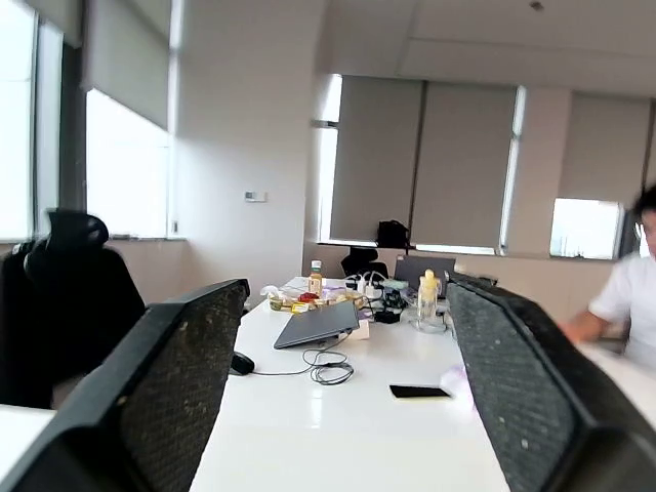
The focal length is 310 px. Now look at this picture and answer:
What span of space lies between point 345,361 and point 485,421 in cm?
72.6

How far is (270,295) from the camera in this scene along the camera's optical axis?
1303mm

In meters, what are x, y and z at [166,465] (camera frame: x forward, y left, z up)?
(0.059, 0.033, -0.038)

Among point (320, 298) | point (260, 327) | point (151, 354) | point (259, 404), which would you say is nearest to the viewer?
point (151, 354)

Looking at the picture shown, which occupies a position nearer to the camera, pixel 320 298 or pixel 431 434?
pixel 431 434

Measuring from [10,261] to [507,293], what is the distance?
134.0cm

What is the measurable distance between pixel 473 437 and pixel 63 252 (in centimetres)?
135.1

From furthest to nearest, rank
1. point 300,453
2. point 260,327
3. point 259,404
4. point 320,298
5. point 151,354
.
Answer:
point 320,298 → point 260,327 → point 259,404 → point 300,453 → point 151,354

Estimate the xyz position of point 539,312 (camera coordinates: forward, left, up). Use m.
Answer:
(0.067, -0.043, -0.010)

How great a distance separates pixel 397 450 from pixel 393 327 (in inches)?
25.04

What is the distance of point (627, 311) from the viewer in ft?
3.61

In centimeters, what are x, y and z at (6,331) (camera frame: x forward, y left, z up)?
(89.9, 97.6, -19.1)

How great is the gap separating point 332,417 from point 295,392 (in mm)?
106

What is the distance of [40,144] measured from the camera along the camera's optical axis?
1.48 metres

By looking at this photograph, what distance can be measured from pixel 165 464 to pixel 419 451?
0.49m

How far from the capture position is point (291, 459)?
428 millimetres

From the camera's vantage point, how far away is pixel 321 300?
123.4 centimetres

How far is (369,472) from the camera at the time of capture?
1.363 ft

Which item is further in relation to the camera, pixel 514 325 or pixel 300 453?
pixel 300 453

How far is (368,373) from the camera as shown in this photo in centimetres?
71.5

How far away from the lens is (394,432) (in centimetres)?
50.6

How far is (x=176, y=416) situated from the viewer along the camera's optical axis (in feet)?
0.21
